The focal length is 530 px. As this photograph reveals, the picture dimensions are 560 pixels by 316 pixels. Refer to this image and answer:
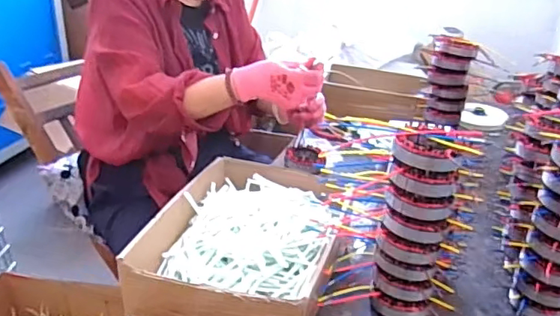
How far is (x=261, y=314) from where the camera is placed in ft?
2.021

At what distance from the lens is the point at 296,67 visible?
2.914 feet

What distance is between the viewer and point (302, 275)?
2.414 feet

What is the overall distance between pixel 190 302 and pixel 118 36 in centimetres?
55.8

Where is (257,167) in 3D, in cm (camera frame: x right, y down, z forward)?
(-3.5, 1.6, 92.8)

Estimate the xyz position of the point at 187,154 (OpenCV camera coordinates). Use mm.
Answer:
(-161, -6, 981)

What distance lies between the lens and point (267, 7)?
213.8 centimetres

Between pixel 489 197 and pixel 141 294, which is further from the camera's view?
pixel 489 197

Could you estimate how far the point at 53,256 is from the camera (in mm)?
1830

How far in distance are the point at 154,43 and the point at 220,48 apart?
17.9cm

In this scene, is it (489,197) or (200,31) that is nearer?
(489,197)

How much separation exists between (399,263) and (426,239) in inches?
1.94

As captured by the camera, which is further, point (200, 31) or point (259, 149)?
point (259, 149)

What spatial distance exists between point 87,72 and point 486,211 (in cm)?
82.2

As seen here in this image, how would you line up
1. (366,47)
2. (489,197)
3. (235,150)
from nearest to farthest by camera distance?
1. (489,197)
2. (235,150)
3. (366,47)

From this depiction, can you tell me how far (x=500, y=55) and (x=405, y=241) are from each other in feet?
4.866

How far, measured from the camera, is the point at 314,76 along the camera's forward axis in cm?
87.8

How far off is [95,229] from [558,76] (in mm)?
974

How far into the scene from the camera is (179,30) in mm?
1093

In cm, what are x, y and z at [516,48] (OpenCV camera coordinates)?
(86.8, -40.2, 189.1)

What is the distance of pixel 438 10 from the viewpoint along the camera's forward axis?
77.62 inches

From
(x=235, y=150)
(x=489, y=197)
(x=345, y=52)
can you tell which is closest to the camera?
(x=489, y=197)

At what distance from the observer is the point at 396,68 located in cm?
157.8
